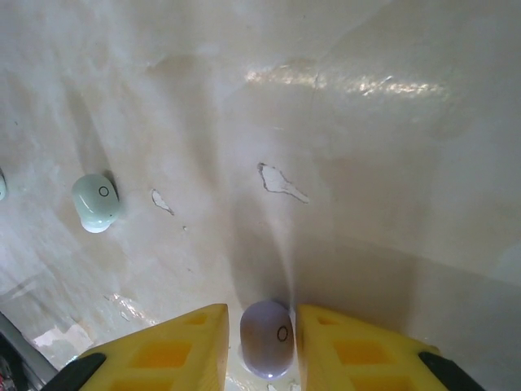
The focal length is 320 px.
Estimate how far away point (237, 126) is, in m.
0.087
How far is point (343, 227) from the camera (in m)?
0.078
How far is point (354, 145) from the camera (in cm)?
7.1
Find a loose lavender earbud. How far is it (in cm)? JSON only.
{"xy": [266, 346], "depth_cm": 8.6}
